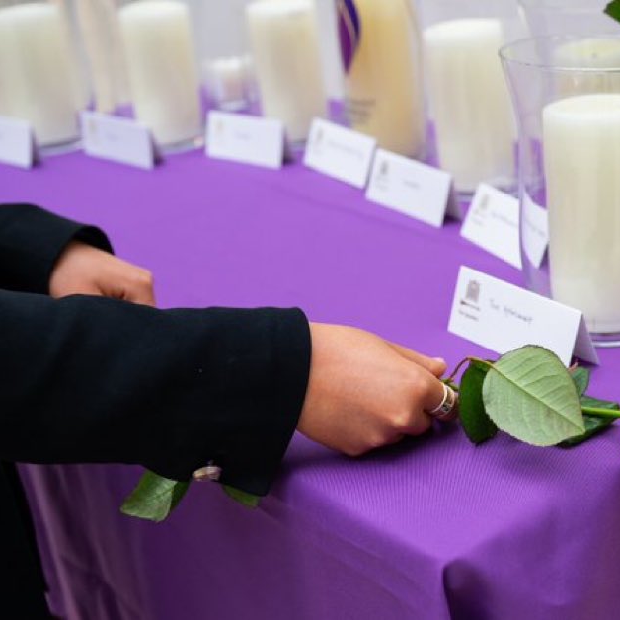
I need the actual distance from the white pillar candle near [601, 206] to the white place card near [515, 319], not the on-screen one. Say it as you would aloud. nine centimetres
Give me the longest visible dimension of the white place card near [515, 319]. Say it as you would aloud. nine centimetres
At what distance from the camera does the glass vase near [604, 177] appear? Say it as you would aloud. ninety-six centimetres
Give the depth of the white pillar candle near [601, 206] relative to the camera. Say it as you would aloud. ninety-seven centimetres
